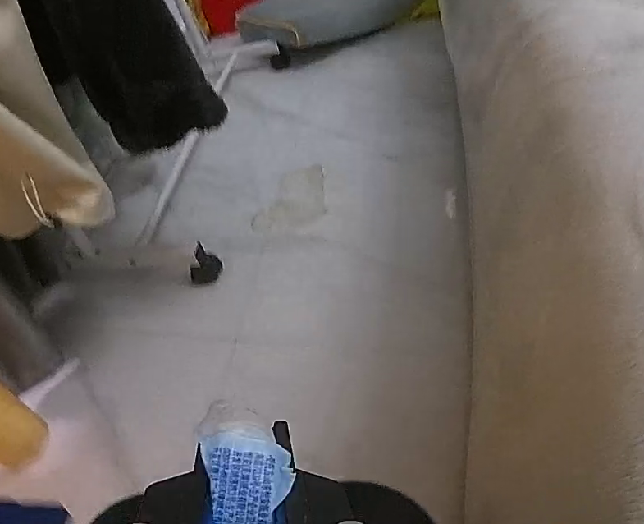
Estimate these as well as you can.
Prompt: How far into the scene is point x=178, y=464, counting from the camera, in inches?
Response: Close to 22.4in.

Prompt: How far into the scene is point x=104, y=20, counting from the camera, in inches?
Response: Close to 15.7in.

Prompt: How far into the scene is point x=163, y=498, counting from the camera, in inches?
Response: Close to 3.2in.

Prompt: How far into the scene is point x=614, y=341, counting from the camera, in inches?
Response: Close to 6.1in.

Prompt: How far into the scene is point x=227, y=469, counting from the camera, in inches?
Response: Close to 3.5in.

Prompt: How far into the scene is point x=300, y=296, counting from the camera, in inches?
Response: Close to 27.8in.

